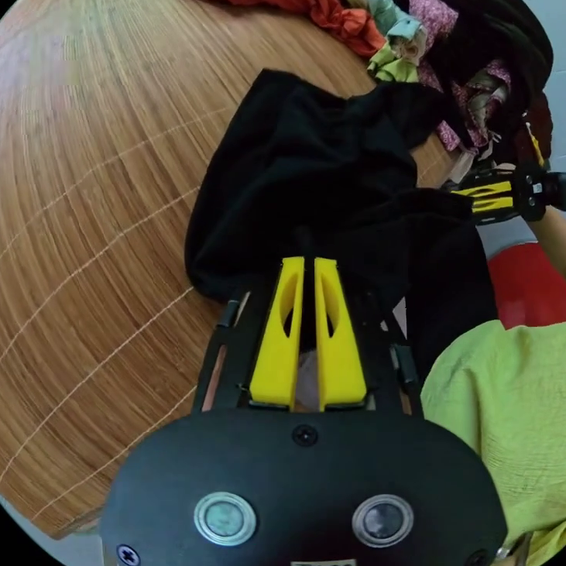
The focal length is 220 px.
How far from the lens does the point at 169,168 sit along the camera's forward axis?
0.176m

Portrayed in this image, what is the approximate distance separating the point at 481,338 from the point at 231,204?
43.9cm

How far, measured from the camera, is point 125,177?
158 mm

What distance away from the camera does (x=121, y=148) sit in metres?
0.153

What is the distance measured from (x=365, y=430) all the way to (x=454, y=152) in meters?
0.822

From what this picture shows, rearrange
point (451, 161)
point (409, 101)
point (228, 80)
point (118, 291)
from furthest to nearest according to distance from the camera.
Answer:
point (451, 161) > point (409, 101) > point (228, 80) > point (118, 291)

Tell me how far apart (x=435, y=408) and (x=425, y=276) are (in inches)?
11.34

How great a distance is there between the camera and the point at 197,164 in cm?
18.8

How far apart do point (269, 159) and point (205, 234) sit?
4.01 inches

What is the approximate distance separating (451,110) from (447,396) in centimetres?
79.4

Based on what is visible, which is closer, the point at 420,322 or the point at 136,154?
the point at 136,154

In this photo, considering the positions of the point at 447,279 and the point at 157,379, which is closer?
the point at 157,379

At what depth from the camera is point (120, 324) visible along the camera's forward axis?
15.9 centimetres

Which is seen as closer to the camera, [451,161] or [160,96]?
[160,96]

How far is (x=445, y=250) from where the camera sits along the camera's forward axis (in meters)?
0.404

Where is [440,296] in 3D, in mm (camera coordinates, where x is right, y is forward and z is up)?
(342, 397, -37)

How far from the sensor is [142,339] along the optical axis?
0.549ft

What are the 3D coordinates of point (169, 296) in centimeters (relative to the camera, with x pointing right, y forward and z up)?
(-10.0, 18.0, -1.3)

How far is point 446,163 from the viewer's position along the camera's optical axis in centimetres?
43.1

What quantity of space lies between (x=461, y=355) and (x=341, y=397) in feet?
1.245

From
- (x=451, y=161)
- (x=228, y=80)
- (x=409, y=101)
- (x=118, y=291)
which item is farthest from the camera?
(x=451, y=161)

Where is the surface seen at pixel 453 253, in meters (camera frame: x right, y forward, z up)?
(0.384, 0.395, 0.060)

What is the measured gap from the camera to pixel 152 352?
0.560 ft
